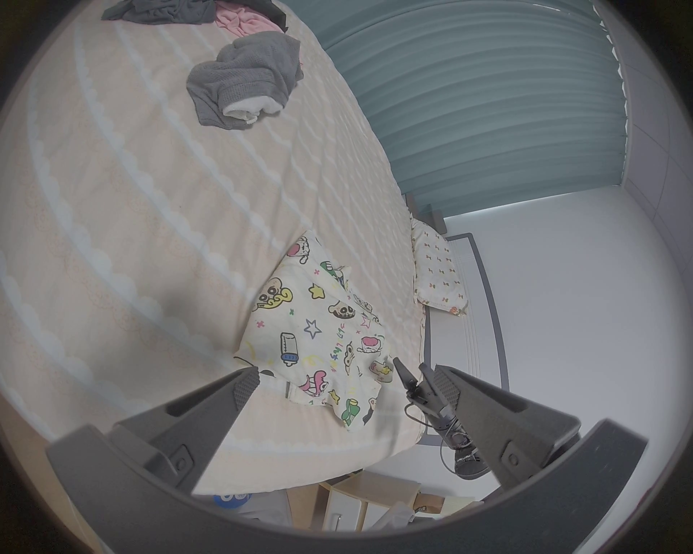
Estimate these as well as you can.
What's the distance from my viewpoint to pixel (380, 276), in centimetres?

55.1

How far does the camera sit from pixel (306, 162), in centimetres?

32.4

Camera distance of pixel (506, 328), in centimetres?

84.7

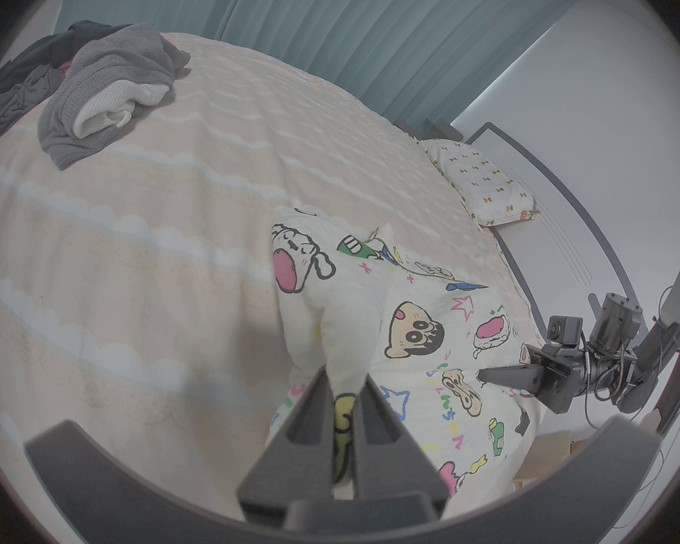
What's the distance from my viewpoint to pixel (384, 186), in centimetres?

31.8

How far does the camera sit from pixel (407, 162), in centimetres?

52.7

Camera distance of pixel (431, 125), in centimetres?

123.0

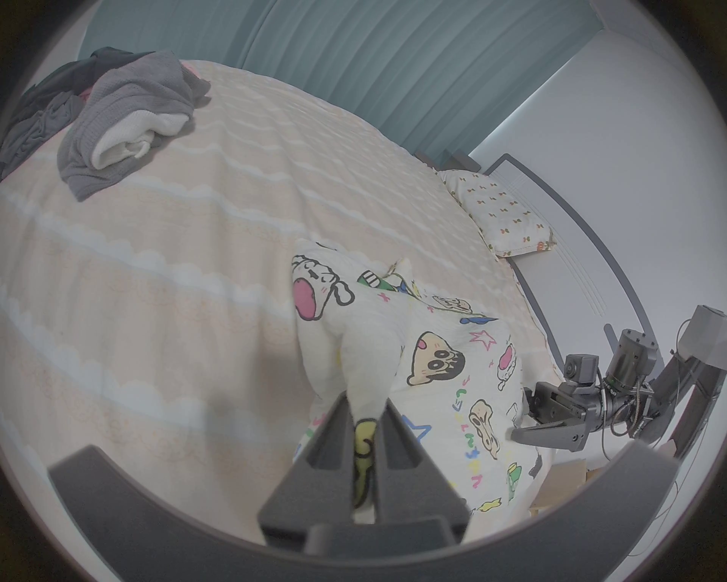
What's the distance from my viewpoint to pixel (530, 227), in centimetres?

70.7

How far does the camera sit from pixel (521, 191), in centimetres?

86.0

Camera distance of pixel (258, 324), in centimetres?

11.2

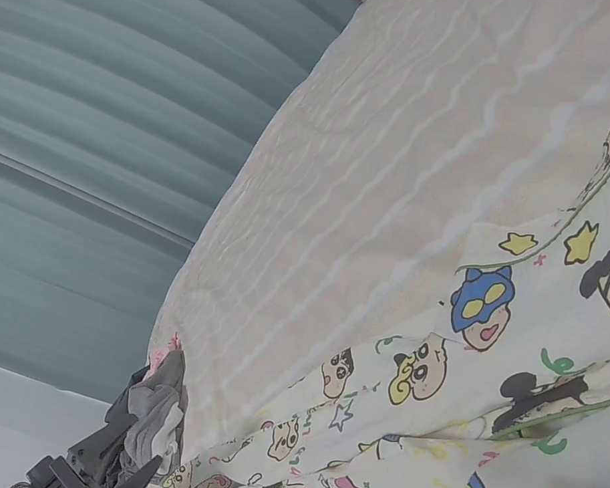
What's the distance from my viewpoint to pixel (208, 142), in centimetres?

152.1

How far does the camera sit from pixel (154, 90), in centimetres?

137.4

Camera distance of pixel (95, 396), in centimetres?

218.1

